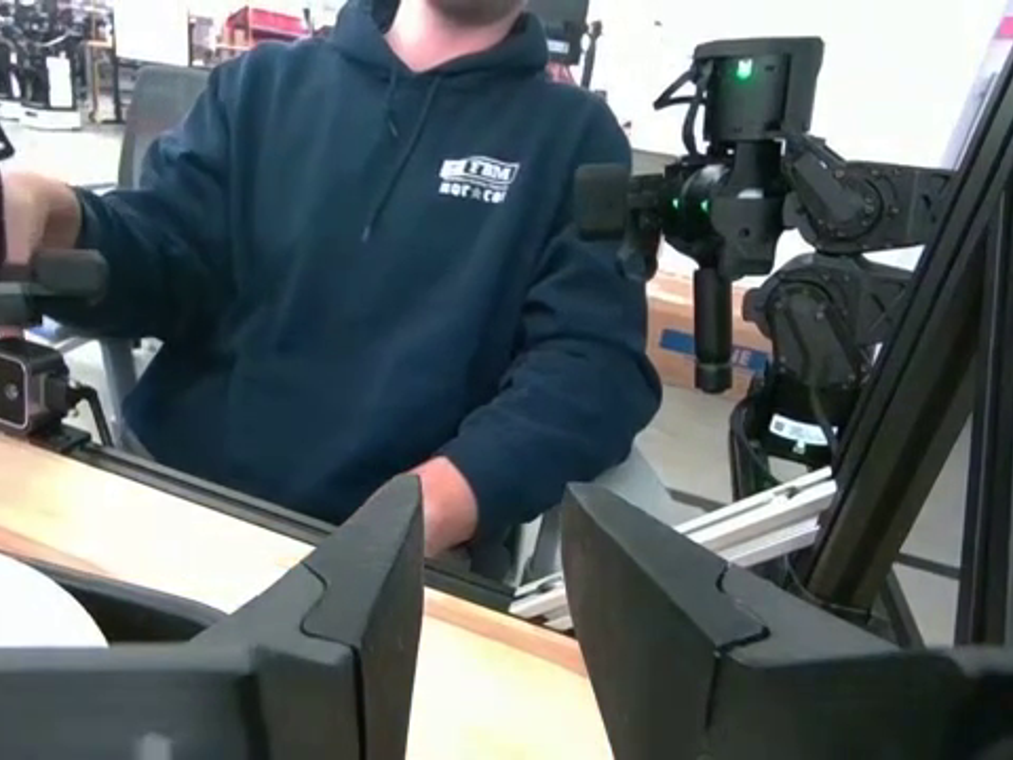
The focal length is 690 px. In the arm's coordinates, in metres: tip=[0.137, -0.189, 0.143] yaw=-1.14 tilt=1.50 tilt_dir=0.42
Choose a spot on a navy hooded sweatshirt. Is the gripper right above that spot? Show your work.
Navy hooded sweatshirt: at (387, 254)
Going straight down, the gripper lands: below the picture
Error right in the picture ≈ -0.038 m
Error up in the picture ≈ 0.397 m
Picture right, in the arm's axes = (cos(yaw), sin(yaw)) = (cos(-1.14), sin(-1.14)) = (0.418, -0.909)
Picture up, in the arm's axes = (-sin(yaw), cos(yaw)) = (0.909, 0.418)
Move = error right · picture right + error up · picture up = -0.038 · (0.418, -0.909) + 0.397 · (0.909, 0.418) = (0.345, 0.200) m
Goal = tip + move = (0.137, -0.189) + (0.345, 0.200) = (0.482, 0.011) m
Length of the move = √(0.345² + 0.200²) = 0.399 m
Lined up (within 0.02 m)? 0.399 ≥ 0.02, so no
